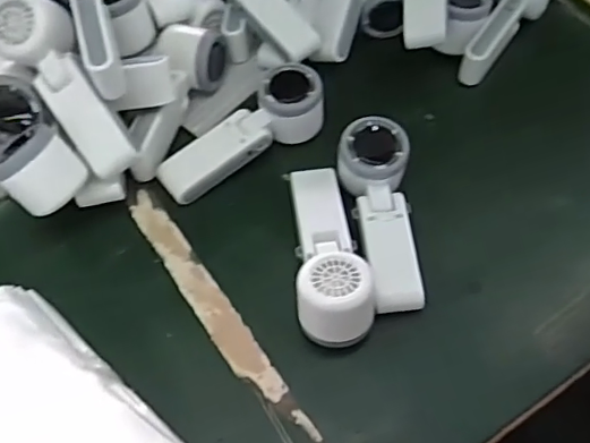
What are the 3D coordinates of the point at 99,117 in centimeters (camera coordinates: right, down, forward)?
(-16.1, -8.5, 52.9)

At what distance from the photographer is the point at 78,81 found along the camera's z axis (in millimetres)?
528

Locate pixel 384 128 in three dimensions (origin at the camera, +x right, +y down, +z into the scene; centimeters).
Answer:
(7.7, -8.0, 54.6)

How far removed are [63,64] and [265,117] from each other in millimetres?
174

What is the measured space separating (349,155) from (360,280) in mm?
124

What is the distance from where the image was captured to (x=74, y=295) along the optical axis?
1.744ft

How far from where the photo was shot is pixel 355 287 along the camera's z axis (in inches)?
18.14

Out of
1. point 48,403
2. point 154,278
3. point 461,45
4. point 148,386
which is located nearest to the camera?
point 48,403

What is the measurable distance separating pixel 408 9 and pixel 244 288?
1.022 ft

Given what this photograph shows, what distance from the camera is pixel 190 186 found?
55.8 centimetres

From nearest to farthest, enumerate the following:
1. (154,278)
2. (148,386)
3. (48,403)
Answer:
(48,403) < (148,386) < (154,278)

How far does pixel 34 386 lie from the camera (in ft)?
1.449

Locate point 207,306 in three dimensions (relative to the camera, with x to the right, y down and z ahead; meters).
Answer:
(-0.071, 0.069, 0.513)

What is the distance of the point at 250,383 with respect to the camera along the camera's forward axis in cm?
48.1

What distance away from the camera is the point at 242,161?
0.576 m

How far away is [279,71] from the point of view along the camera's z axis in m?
0.590

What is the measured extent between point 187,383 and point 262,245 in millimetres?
136

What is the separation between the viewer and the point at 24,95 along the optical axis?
0.535 metres

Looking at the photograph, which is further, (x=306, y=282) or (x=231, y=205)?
(x=231, y=205)

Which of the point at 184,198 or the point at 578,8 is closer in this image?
the point at 184,198

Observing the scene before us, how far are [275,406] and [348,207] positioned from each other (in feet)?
0.573

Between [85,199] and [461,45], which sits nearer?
[85,199]

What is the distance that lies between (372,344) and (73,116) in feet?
1.014
